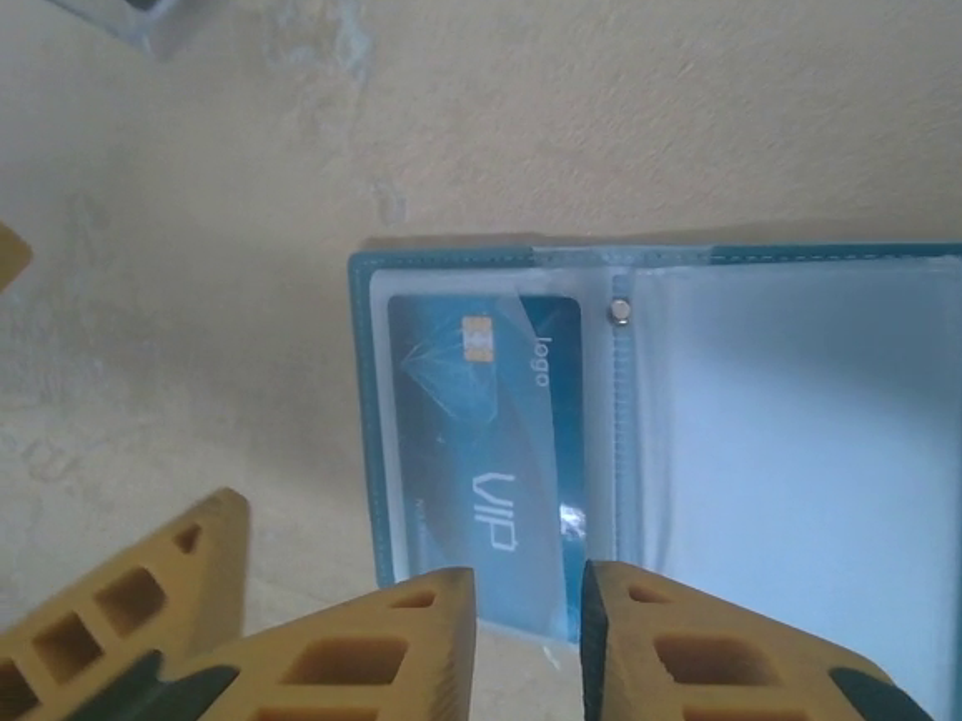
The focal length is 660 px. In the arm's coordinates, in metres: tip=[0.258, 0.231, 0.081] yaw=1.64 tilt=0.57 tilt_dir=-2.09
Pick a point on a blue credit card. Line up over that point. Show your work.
Blue credit card: at (486, 365)
Where the gripper would land: (665, 469)
Offset right in the picture ≈ -0.046 m
Offset up in the picture ≈ 0.020 m
Picture right, in the arm's axes = (cos(yaw), sin(yaw)) = (cos(1.64), sin(1.64)) = (-0.069, 0.998)
Picture up, in the arm's axes = (-sin(yaw), cos(yaw)) = (-0.998, -0.069)
Move = offset right × picture right + offset up × picture up = -0.046 × (-0.069, 0.998) + 0.020 × (-0.998, -0.069) = (-0.017, -0.047) m
New position = tip + move = (0.258, 0.231) + (-0.017, -0.047) = (0.241, 0.184) m
Distance to move = √((-0.017)² + (-0.047)²) = 0.050 m
Lined up already (within 0.02 m)? 0.050 ≥ 0.02, so no
